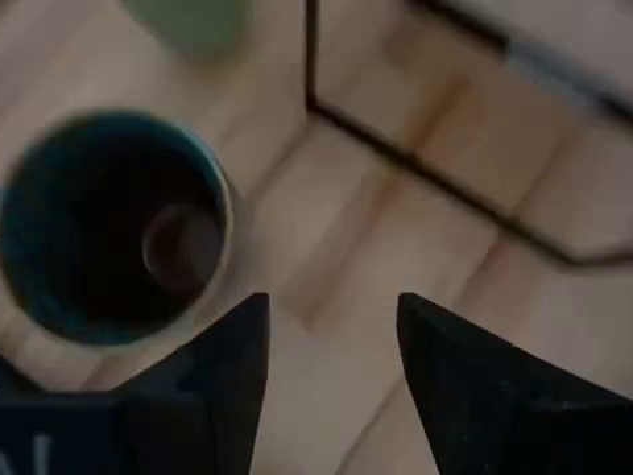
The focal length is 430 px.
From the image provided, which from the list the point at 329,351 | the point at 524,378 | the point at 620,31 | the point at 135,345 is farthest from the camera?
the point at 620,31

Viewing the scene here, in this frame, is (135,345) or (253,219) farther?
(253,219)

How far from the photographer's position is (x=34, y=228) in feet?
0.562

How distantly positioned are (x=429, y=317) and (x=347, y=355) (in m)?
0.184

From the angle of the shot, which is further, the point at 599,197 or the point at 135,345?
the point at 599,197

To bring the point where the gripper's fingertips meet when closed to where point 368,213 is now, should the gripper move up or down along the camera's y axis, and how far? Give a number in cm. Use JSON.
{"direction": "up", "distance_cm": 3.6}

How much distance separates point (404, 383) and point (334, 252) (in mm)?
91

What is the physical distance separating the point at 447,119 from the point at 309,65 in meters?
0.098

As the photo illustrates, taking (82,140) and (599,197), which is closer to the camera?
(82,140)

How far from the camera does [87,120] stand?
162 mm

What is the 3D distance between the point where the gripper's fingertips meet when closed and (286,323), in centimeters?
16.1

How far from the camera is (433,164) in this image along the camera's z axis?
280mm

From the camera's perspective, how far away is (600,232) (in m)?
0.279

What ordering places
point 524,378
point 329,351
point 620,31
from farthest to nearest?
point 620,31, point 329,351, point 524,378

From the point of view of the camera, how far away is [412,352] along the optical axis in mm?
96

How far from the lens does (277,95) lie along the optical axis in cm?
28.1

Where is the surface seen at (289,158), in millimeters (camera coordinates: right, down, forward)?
(-18, -51, 277)

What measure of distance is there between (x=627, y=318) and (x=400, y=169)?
0.170m

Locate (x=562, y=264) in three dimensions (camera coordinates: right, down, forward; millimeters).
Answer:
(156, 17, 275)

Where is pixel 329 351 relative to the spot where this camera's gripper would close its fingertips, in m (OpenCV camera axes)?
(0.001, 0.050, 0.154)

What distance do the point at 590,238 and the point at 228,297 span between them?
23.4 centimetres

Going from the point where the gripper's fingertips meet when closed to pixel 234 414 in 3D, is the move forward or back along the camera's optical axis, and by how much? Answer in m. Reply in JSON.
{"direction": "back", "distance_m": 0.040}

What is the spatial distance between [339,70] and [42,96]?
0.198 metres

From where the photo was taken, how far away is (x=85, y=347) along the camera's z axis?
0.497ft

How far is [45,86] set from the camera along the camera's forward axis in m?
0.276

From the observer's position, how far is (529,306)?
0.891 feet

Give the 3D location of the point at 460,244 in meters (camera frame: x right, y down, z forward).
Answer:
(0.091, 0.005, 0.274)
